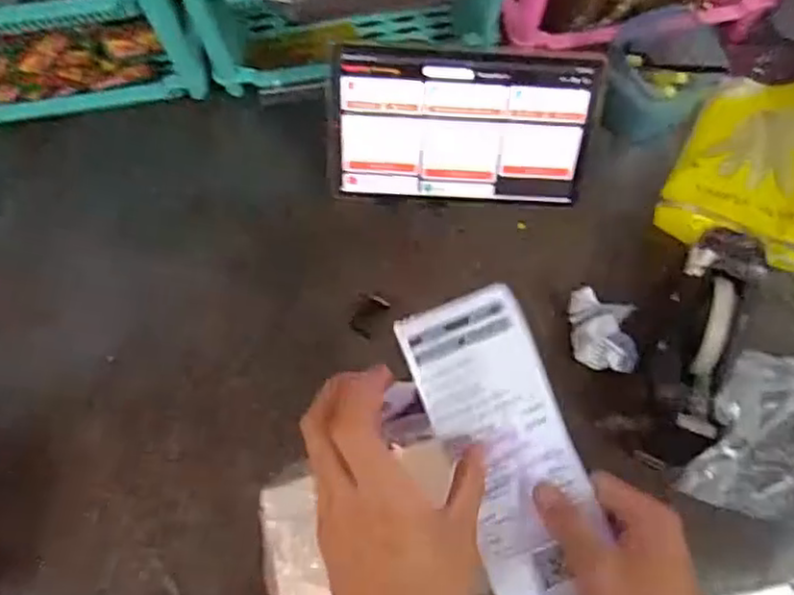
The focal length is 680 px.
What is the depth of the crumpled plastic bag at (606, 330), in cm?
64.9
